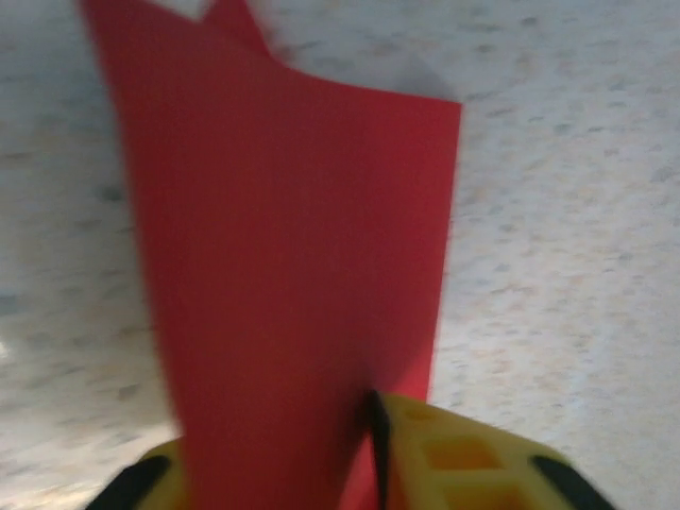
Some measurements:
The alignment correction needed for the red paper seen at (x=291, y=191) in the end effector's frame is 11 millimetres left and 48 millimetres up.
In the gripper's forward direction, the gap from the tips to the red paper seen at (x=291, y=191) measures 11 millimetres.
